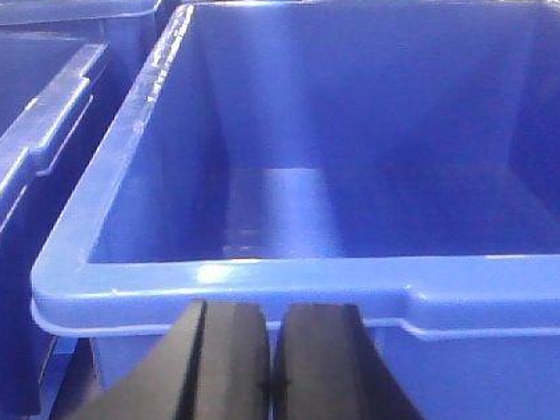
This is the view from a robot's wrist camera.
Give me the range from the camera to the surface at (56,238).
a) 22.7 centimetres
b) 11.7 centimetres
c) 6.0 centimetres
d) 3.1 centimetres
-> a
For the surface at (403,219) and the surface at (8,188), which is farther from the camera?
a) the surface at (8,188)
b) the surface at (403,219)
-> b
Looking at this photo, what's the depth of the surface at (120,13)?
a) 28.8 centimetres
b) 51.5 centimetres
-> b
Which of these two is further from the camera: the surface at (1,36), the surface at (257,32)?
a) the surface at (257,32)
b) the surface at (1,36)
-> a
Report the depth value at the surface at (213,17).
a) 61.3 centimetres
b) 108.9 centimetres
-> a
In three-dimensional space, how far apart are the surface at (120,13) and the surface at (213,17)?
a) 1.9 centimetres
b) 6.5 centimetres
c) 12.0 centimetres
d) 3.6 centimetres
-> c
